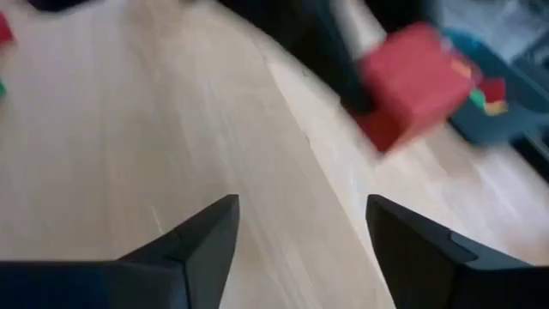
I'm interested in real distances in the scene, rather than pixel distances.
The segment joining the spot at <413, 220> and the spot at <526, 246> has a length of twenty-five centimetres.
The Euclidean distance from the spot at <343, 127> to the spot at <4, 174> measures twenty-three centimetres.
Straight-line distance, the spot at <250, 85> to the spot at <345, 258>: sixteen centimetres.
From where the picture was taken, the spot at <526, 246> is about twenty-four centimetres away.
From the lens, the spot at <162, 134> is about eighteen centimetres away.
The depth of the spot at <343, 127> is twenty-five centimetres.
